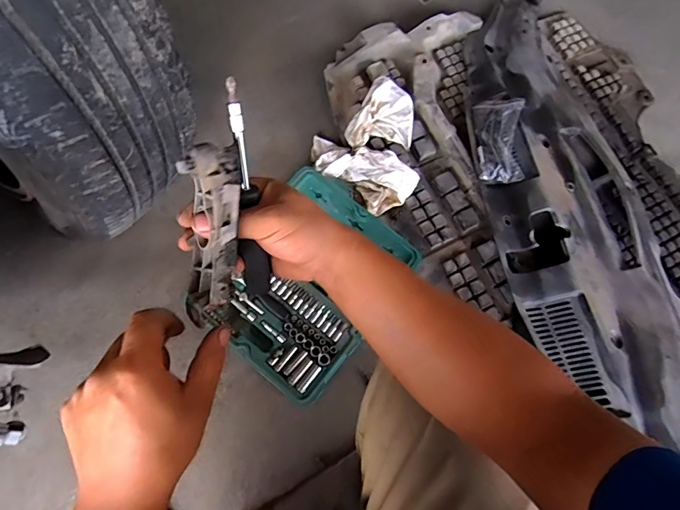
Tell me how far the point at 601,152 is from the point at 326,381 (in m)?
0.725

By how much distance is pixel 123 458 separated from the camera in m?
0.238

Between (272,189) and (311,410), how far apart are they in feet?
1.622

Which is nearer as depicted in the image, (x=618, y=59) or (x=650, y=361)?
(x=650, y=361)

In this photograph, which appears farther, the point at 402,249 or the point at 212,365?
the point at 402,249

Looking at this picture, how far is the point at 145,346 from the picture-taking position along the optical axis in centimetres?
25.7

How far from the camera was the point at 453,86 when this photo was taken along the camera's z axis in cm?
93.0

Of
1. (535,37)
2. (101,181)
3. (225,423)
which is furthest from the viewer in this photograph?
(535,37)

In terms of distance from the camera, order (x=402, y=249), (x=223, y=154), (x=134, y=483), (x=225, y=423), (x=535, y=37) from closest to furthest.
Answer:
(x=134, y=483) → (x=223, y=154) → (x=225, y=423) → (x=402, y=249) → (x=535, y=37)

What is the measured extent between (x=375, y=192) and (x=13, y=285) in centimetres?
65.9

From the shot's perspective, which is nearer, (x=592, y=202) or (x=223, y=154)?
(x=223, y=154)

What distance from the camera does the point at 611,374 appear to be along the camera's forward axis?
70.0cm

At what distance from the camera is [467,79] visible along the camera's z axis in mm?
927

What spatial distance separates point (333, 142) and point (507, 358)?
63.8 centimetres

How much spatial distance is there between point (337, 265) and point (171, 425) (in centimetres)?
16.3

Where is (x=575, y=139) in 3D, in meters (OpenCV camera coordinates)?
(0.483, -0.238, 0.867)

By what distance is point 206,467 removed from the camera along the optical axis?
25.99 inches

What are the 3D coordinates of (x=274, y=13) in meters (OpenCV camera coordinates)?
(-0.165, -0.601, 1.031)

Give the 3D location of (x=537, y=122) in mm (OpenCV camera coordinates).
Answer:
(405, -273, 867)

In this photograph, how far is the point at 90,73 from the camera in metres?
0.365

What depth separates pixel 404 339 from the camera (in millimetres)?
334

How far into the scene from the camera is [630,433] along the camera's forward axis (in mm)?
279

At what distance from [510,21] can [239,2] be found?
0.652m
